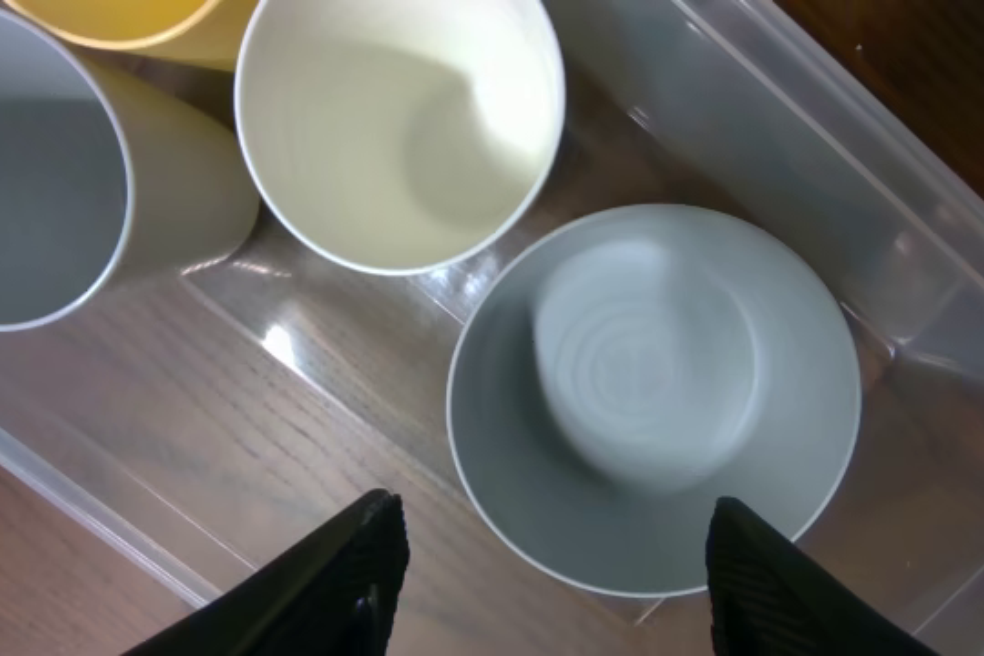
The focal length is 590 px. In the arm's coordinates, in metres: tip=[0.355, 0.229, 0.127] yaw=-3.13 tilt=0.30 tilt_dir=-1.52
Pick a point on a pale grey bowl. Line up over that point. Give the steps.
Pale grey bowl: pixel (656, 389)
Going straight down, the gripper lands at: (554, 373)
Error right in the picture ≈ 0.039 m
Error up in the picture ≈ -0.006 m
Picture right, in the arm's axes = (cos(yaw), sin(yaw)) = (cos(-3.13), sin(-3.13)) = (-1.000, -0.012)
Picture up, in the arm's axes = (-sin(yaw), cos(yaw)) = (0.012, -1.000)
Move = error right · picture right + error up · picture up = 0.039 · (-1.000, -0.012) + (-0.006) · (0.012, -1.000) = (-0.039, 0.006) m
Goal = tip + move = (0.355, 0.229) + (-0.039, 0.006) = (0.316, 0.235) m
Length of the move = √((-0.039)² + 0.006²) = 0.039 m
Already lined up (within 0.02 m)? 0.039 ≥ 0.02, so no
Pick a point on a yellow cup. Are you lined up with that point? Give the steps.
Yellow cup: pixel (183, 30)
Going straight down, the gripper lands at: (554, 373)
Error right in the picture ≈ -0.081 m
Error up in the picture ≈ 0.094 m
Picture right, in the arm's axes = (cos(yaw), sin(yaw)) = (cos(-3.13), sin(-3.13)) = (-1.000, -0.012)
Picture up, in the arm's axes = (-sin(yaw), cos(yaw)) = (0.012, -1.000)
Move = error right · picture right + error up · picture up = -0.081 · (-1.000, -0.012) + 0.094 · (0.012, -1.000) = (0.082, -0.093) m
Goal = tip + move = (0.355, 0.229) + (0.082, -0.093) = (0.437, 0.136) m
Length of the move = √(0.082² + (-0.093)²) = 0.124 m
Lined up (within 0.02 m)? 0.124 ≥ 0.02, so no
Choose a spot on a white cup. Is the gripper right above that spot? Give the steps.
White cup: pixel (401, 92)
Going straight down, the gripper lands at: (554, 373)
Error right in the picture ≈ -0.052 m
Error up in the picture ≈ 0.100 m
Picture right, in the arm's axes = (cos(yaw), sin(yaw)) = (cos(-3.13), sin(-3.13)) = (-1.000, -0.012)
Picture up, in the arm's axes = (-sin(yaw), cos(yaw)) = (0.012, -1.000)
Move = error right · picture right + error up · picture up = -0.052 · (-1.000, -0.012) + 0.100 · (0.012, -1.000) = (0.053, -0.099) m
Goal = tip + move = (0.355, 0.229) + (0.053, -0.099) = (0.408, 0.130) m
Length of the move = √(0.053² + (-0.099)²) = 0.112 m
Lined up (within 0.02 m)? 0.112 ≥ 0.02, so no
